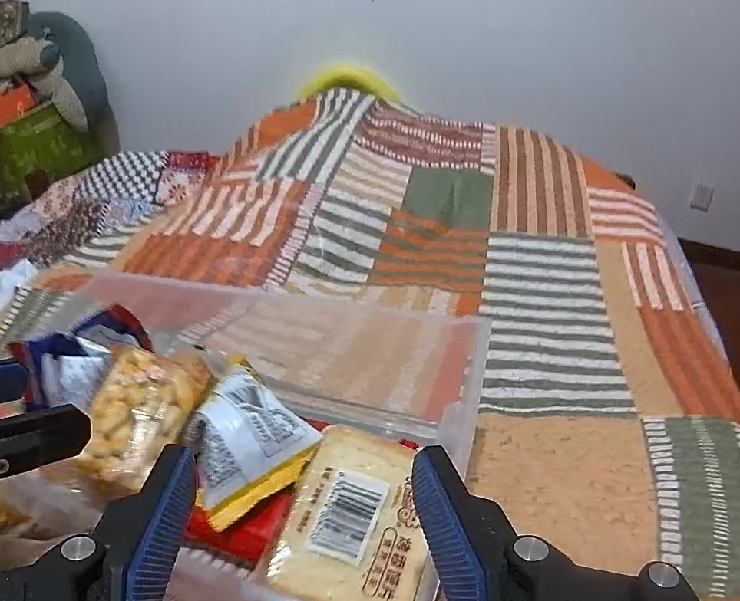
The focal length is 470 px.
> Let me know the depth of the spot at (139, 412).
Measured from the camera, the spot at (139, 412) is 20.2 centimetres away.
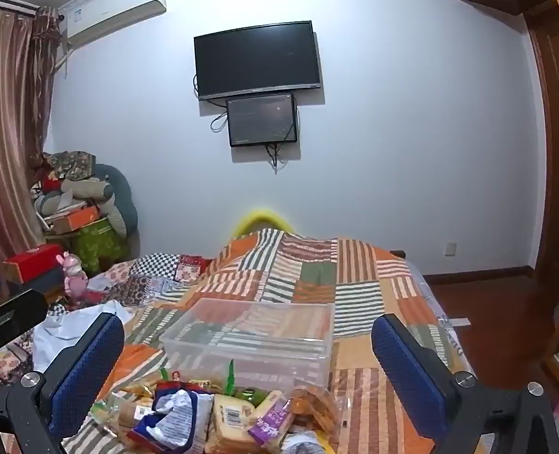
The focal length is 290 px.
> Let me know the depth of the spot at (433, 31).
Measured from the camera, the spot at (433, 31) is 139.7 centimetres away.
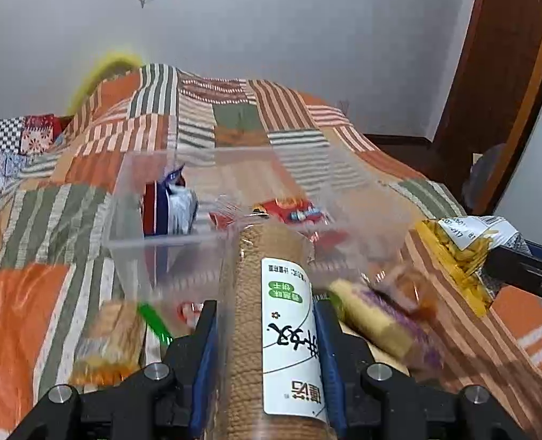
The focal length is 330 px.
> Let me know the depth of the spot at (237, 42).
Measured from the camera, the spot at (237, 42) is 144.7 centimetres away.
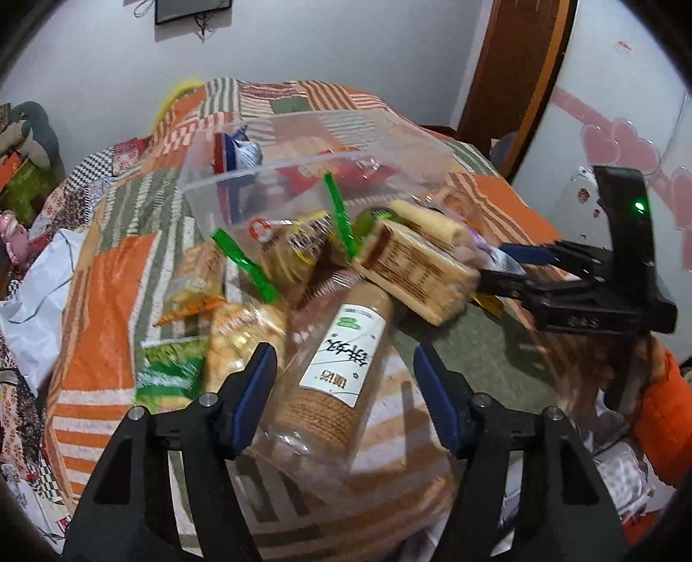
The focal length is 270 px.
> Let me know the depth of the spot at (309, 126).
Measured from the camera, the spot at (309, 126) is 30.7 centimetres away.
